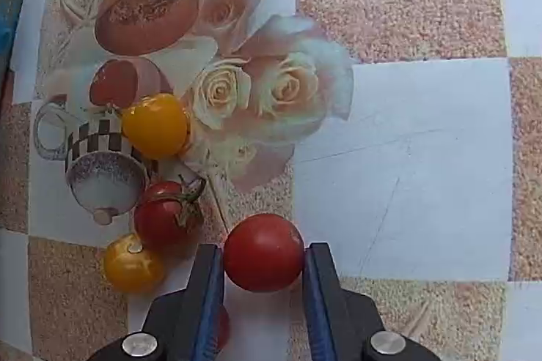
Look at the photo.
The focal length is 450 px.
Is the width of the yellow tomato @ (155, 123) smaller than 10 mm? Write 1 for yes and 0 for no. 0
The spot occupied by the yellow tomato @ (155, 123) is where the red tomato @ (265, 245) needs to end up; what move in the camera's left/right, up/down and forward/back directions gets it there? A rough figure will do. 35 mm to the left; 34 mm up; 27 mm forward
